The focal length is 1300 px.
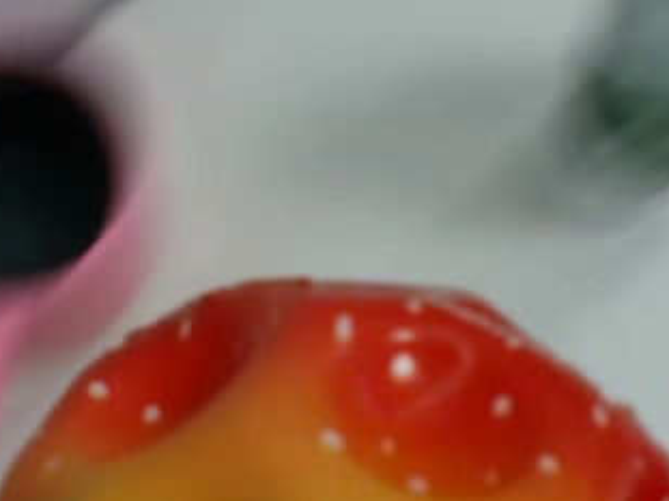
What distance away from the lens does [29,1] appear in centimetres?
41.6

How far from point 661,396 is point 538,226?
61 millimetres

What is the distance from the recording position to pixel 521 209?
39.5 centimetres

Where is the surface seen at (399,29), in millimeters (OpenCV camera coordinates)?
(20, -70, 423)

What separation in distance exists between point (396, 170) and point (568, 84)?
0.194 ft

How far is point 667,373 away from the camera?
1.225 ft

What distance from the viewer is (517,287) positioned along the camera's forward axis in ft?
1.266

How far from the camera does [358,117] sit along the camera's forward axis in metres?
0.411

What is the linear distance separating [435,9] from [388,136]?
0.047m

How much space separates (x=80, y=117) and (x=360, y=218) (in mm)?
90

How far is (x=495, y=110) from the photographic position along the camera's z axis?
0.408m

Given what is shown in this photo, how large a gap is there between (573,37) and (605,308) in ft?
0.294

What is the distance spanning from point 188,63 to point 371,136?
6.4cm

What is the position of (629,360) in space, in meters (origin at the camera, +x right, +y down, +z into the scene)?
(0.084, 0.031, 0.376)

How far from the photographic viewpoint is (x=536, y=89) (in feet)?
1.345

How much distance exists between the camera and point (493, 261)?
15.34 inches

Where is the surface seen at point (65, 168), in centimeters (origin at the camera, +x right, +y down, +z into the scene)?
(-8.2, -2.5, 40.0)

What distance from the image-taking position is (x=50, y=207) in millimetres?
396
